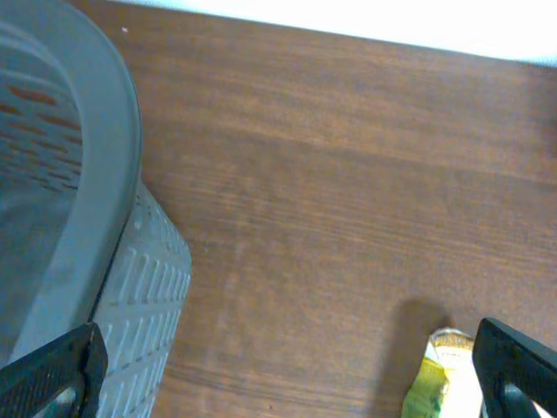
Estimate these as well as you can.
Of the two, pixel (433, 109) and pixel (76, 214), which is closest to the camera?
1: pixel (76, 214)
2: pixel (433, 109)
1: pixel (76, 214)
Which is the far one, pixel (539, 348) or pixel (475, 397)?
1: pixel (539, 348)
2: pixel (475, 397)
2: pixel (475, 397)
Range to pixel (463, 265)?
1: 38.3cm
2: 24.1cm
1: 38.3cm
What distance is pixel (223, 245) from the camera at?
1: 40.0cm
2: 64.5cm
1: 40.0cm
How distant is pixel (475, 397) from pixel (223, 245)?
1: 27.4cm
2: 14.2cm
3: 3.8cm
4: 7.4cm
1: 27.4cm
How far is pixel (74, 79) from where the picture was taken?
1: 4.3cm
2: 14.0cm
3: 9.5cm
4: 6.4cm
2: 14.0cm
